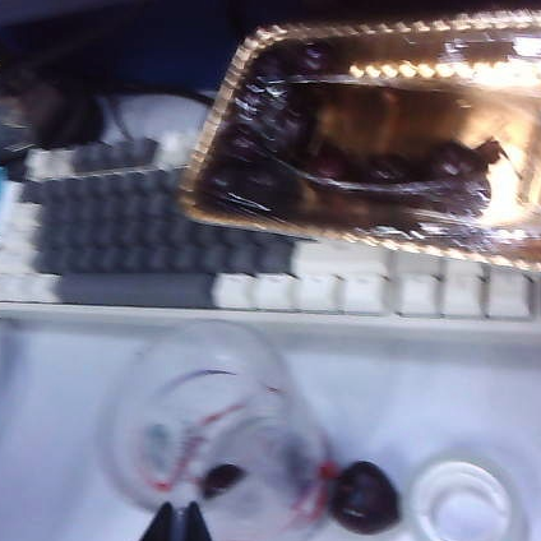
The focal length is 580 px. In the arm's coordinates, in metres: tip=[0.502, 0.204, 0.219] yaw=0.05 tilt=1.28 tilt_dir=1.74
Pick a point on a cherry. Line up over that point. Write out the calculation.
Cherry: pixel (365, 495)
Spot straight below the gripper: below the image
Gap right in the image ≈ 0.002 m
Gap up in the image ≈ 0.059 m
Image right, in the arm's axes = (cos(yaw), sin(yaw)) = (cos(0.05), sin(0.05)) = (0.999, 0.050)
Image up, in the arm's axes = (-sin(yaw), cos(yaw)) = (-0.050, 0.999)
Move = gap right × image right + gap up × image up = 0.002 × (0.999, 0.050) + 0.059 × (-0.050, 0.999) = (-0.001, 0.059) m
New position = tip + move = (0.502, 0.204) + (-0.001, 0.059) = (0.501, 0.263) m
Distance to move = √((-0.001)² + 0.059²) = 0.059 m
Already lined up (within 0.02 m)? 0.059 ≥ 0.02, so no
